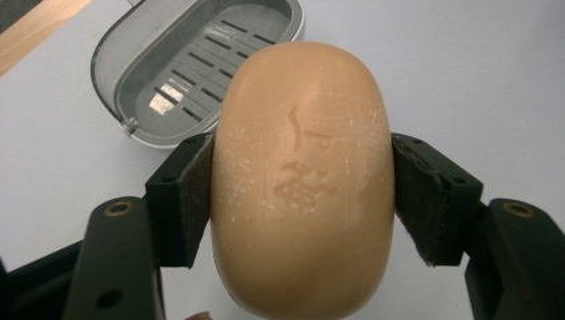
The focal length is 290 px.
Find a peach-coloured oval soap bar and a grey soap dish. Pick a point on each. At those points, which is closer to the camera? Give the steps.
Peach-coloured oval soap bar: at (303, 172), depth: about 7.6 cm
Grey soap dish: at (173, 50), depth: about 19.3 cm
Depths: 7.6 < 19.3
Closer to the camera: peach-coloured oval soap bar
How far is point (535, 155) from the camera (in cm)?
19.5
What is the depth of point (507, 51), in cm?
21.7
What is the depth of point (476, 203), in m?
0.070
